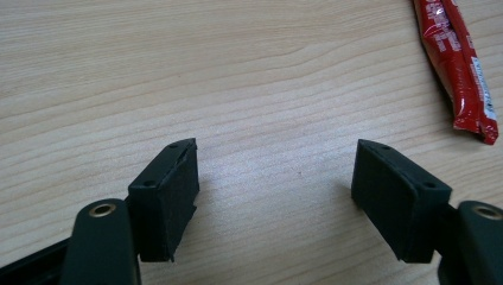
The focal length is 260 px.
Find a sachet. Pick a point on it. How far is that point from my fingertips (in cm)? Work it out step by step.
Where the fingertips would meet: pixel (274, 157), depth ≈ 11.2 cm
Sachet: pixel (456, 65), depth ≈ 13.0 cm
Ahead = object depth − fingertip depth = 13.0 − 11.2 = 1.8 cm
Right of the fingertips ≈ 9.4 cm
Down from the fingertips ≈ -4.6 cm
Straight-line distance = √(ahead² + right² + down²) = √(1.8² + 9.4² + (-4.6)²) = 10.6 cm
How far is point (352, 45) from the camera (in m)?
0.151
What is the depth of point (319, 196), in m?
0.104
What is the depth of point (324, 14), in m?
0.166
